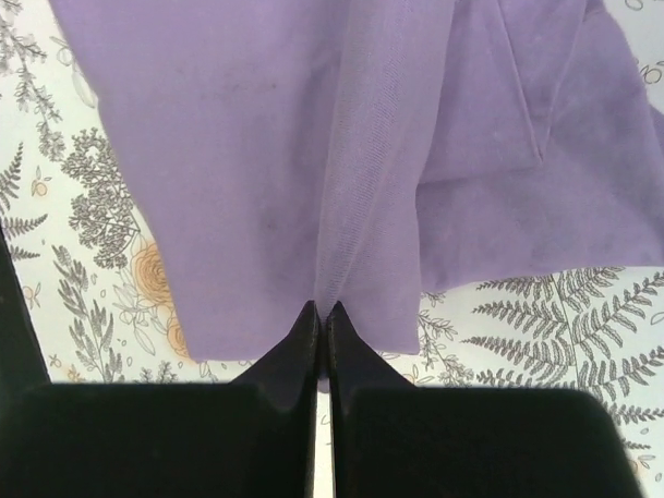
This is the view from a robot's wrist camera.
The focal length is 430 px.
**Check: the surface at <274, 110> nearer than 400 mm to camera? Write 1 for yes and 0 for no.**
1

**Which would the camera see as farther away: the surface at <304, 357> or the surface at <602, 270>?**
the surface at <602, 270>

**Tell which is farther away: the surface at <398, 16> or the surface at <210, 27>.**
the surface at <210, 27>

**The surface at <264, 117> — depth?**
200 mm

**What's the z-distance of the surface at <257, 126> from the camera?**
202 mm

